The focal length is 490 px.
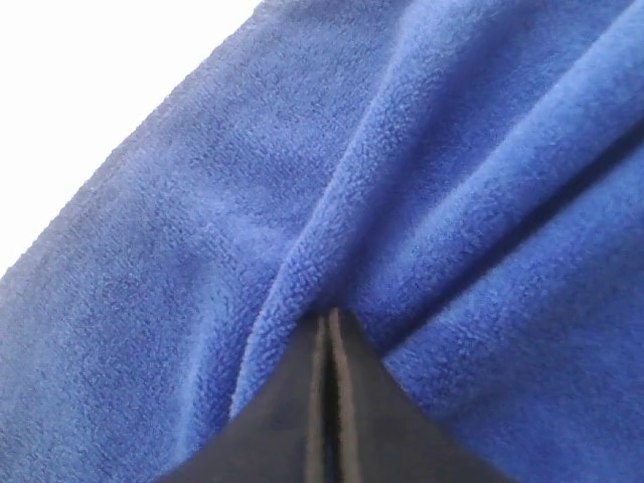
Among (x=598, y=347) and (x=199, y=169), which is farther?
(x=199, y=169)

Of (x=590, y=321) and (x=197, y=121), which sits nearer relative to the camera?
(x=590, y=321)

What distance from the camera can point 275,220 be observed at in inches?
4.86

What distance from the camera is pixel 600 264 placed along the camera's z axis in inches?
4.01

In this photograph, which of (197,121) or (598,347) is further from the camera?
(197,121)

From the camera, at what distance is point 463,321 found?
0.102 m

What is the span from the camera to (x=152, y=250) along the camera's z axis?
5.13 inches

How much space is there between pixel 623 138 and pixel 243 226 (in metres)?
0.088

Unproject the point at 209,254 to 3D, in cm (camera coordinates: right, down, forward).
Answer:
(-2.8, 0.9, 12.4)

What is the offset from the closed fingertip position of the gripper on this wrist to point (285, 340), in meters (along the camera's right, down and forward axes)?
(-0.009, -0.006, -0.013)

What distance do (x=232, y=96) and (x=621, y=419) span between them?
0.387 ft

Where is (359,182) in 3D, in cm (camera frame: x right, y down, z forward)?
(0.9, -0.8, 11.4)

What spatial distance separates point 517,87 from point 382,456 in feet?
0.303

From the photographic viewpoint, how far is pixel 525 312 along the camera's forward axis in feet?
0.331

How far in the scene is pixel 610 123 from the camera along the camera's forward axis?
10.6 cm

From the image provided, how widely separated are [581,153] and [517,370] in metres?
0.048

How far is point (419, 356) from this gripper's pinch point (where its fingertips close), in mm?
26

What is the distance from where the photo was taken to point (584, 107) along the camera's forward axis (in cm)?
10.6

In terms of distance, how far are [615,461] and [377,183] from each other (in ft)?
0.242

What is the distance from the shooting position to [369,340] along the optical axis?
0.106m

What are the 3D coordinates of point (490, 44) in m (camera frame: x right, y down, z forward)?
(0.041, -0.042, 0.119)

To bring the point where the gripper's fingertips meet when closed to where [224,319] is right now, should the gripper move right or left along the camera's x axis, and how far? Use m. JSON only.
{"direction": "left", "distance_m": 0.024}

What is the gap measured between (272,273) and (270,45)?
0.066m

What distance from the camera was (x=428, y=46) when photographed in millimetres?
118
